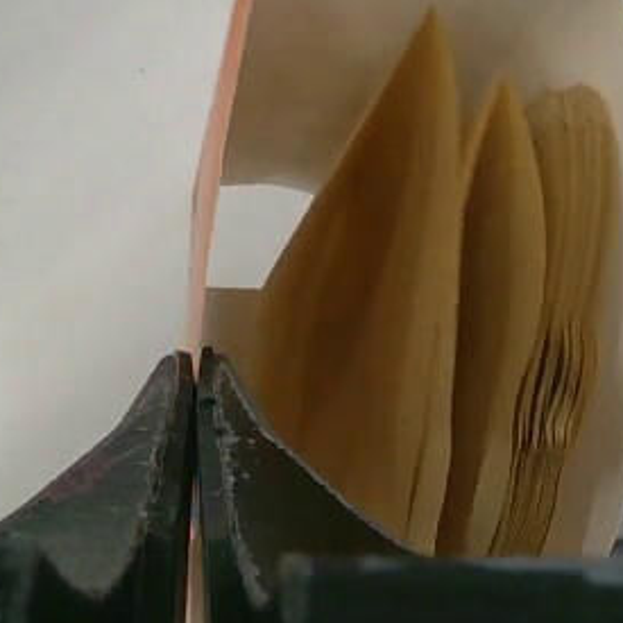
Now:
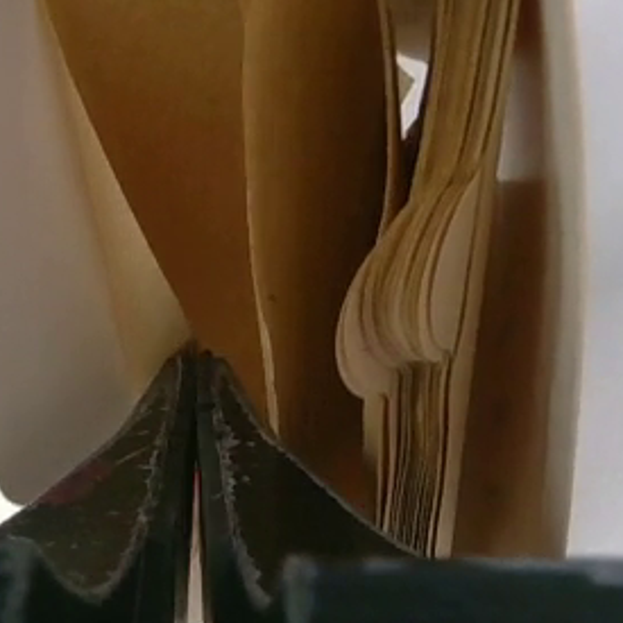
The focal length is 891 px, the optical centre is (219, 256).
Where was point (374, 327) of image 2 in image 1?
moved
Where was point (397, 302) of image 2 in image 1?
moved
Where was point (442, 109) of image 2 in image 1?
moved
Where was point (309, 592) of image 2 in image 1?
on the gripper
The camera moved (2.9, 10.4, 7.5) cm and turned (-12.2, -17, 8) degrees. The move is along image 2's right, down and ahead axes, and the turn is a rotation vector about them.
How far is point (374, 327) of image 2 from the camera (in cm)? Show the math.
In image 1: it moved, so can't triangulate
Depth ≈ 9.5 cm
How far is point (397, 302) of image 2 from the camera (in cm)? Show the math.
In image 1: it moved, so can't triangulate
Depth ≈ 9.0 cm
